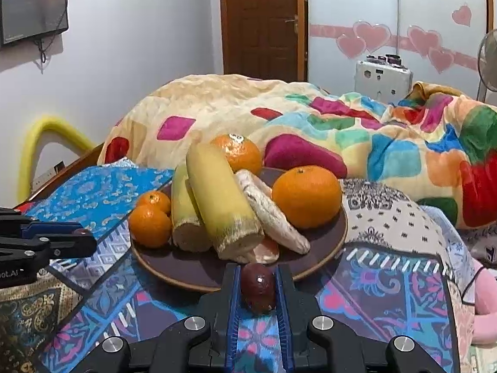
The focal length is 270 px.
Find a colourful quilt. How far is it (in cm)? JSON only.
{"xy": [468, 158], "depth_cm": 44.8}
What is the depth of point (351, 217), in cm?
26.0
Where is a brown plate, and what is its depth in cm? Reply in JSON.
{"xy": [193, 271], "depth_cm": 19.3}
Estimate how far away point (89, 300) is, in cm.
17.4
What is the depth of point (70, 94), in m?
1.072
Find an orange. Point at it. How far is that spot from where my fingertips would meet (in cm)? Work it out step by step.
Where the fingertips would meet: at (256, 281), depth ≈ 12.9 cm
Orange: at (308, 193), depth ≈ 21.5 cm
Ahead = object depth − fingertip depth = 21.5 − 12.9 = 8.6 cm
Right of the fingertips ≈ 4.3 cm
Down from the fingertips ≈ -4.8 cm
Total distance = √(ahead² + right² + down²) = √(8.6² + 4.3² + (-4.8)²) = 10.7 cm
